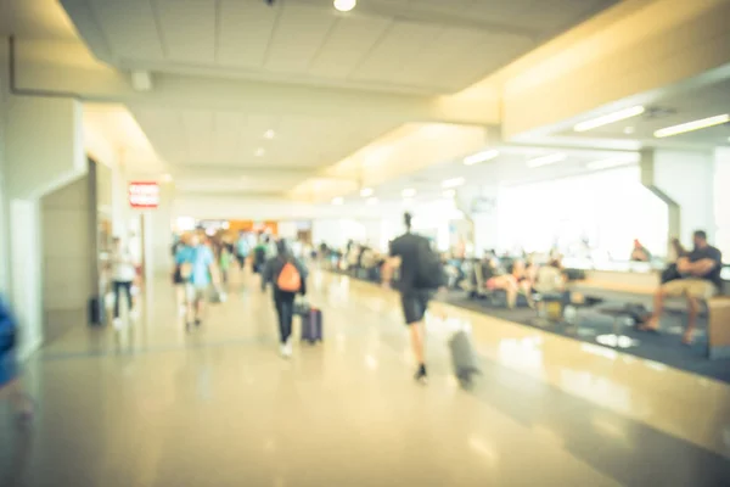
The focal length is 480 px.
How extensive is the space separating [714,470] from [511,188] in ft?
71.0

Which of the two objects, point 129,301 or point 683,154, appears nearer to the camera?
point 129,301

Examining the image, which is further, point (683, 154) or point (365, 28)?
point (683, 154)

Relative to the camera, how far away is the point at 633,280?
11484mm

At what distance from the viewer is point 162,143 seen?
1281cm

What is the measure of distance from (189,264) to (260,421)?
500 centimetres

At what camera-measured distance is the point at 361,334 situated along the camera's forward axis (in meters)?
8.41

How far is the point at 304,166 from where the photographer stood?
1756 centimetres

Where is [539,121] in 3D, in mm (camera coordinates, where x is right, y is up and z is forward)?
(3321, 2326, 9172)

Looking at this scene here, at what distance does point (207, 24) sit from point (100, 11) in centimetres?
111

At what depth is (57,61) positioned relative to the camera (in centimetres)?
715

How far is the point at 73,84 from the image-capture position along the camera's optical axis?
7.25 metres

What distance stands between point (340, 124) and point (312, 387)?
701cm

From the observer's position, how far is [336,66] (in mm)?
6996

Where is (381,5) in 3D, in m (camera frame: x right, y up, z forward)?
(0.18, 2.60, 5.27)

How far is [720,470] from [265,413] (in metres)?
3.65

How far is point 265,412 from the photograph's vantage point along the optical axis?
4.59 m

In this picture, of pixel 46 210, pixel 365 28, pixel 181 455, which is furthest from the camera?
pixel 46 210

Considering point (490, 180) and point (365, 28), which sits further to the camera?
point (490, 180)

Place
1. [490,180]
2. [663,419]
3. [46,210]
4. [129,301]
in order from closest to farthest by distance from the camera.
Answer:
[663,419], [129,301], [46,210], [490,180]

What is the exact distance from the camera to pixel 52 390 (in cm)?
538

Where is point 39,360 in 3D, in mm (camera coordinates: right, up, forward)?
(-4556, -1644, 6750)

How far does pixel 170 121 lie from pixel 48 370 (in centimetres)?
601
